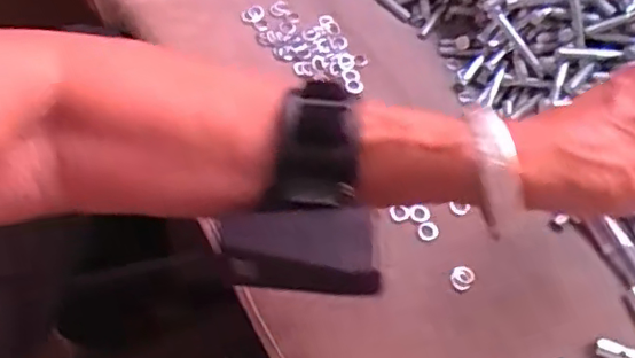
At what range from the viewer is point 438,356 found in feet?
1.244

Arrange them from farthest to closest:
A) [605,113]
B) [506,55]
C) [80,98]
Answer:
[506,55]
[605,113]
[80,98]

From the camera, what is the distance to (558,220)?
1.396 ft

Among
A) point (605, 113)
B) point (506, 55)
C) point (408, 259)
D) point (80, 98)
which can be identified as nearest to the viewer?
point (80, 98)

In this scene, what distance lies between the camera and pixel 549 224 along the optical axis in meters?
0.427

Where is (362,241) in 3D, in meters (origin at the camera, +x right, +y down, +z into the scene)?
(0.018, 0.026, 0.274)

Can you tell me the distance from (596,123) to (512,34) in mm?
190

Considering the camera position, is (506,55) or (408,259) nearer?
(408,259)

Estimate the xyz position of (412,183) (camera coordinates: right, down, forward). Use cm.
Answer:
(4.1, 0.2, 29.7)

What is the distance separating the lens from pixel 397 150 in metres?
0.292

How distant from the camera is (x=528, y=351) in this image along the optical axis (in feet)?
1.263

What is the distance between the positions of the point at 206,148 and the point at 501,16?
27.0 centimetres

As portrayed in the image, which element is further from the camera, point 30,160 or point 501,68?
point 501,68

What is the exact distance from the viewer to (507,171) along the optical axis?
0.948 ft

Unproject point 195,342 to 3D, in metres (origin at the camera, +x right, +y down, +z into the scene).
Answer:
(-0.140, 0.186, 0.751)

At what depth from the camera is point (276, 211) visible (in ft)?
0.947

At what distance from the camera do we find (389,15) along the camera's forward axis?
0.505 metres

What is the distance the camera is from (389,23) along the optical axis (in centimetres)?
50.4

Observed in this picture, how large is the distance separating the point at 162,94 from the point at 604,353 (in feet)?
0.924

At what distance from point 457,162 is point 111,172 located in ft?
0.492

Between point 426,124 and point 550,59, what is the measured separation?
0.204m

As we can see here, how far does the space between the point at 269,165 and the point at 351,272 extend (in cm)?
6.0

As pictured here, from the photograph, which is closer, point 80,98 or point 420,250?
point 80,98
